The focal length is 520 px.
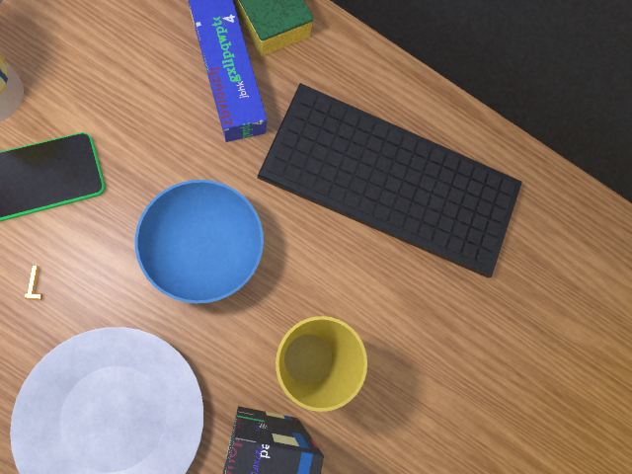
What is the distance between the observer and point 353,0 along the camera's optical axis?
2.906ft

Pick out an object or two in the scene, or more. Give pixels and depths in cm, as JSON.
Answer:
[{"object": "plate", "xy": [108, 408], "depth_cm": 53.7}, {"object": "hex key", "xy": [33, 285], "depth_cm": 54.8}, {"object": "keyboard", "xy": [391, 180], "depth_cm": 61.5}, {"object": "cup", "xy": [321, 363], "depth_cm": 57.5}]

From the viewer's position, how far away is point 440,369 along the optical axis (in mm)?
595

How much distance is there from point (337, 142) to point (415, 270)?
178 mm

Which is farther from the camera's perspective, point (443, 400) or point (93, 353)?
point (443, 400)

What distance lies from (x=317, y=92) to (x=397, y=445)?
0.420 metres

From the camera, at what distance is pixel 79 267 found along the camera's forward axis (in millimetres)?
564

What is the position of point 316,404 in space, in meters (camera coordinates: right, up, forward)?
(0.000, -0.154, 0.477)

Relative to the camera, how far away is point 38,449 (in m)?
0.512

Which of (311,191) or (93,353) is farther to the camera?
(311,191)

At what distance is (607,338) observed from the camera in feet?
2.068

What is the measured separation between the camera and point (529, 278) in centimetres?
63.2

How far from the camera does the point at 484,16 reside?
75.4 centimetres

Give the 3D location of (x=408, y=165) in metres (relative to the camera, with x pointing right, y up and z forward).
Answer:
(0.112, 0.086, 0.624)

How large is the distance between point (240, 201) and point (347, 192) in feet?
0.419

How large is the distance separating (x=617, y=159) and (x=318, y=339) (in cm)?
61.0

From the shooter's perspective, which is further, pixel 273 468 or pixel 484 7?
pixel 484 7

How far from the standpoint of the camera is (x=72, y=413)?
1.743 feet
